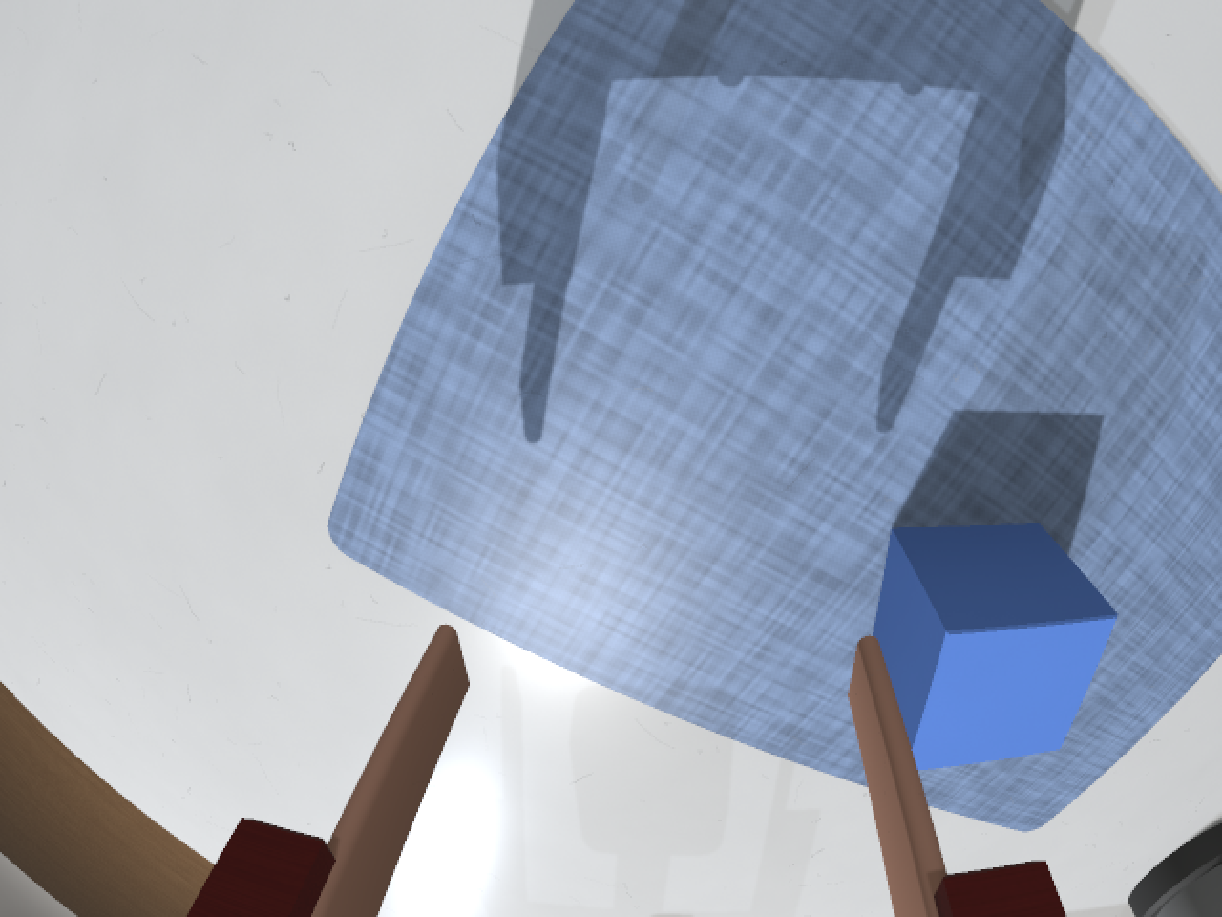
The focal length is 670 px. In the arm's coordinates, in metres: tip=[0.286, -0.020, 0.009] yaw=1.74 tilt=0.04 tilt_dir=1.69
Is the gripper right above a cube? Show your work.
Cube: pixel (988, 640)
Going straight down, the gripper lands at: (661, 538)
Offset right in the image: about 0.068 m
Offset up in the image: about 0.000 m
Image right, in the arm's axes = (cos(yaw), sin(yaw)) = (cos(1.74), sin(1.74)) = (-0.168, 0.986)
Image up, in the arm's axes = (-sin(yaw), cos(yaw)) = (-0.986, -0.168)
Move = offset right * image right + offset up * image up = 0.068 * (-0.168, 0.986) + 0.000 * (-0.986, -0.168) = (-0.011, 0.067) m
Goal = tip + move = (0.286, -0.020) + (-0.011, 0.067) = (0.275, 0.047) m
Distance to move = sqrt((-0.011)^2 + 0.067^2) = 0.068 m
Lined up (within 0.02 m)? 0.068 >= 0.02, so no
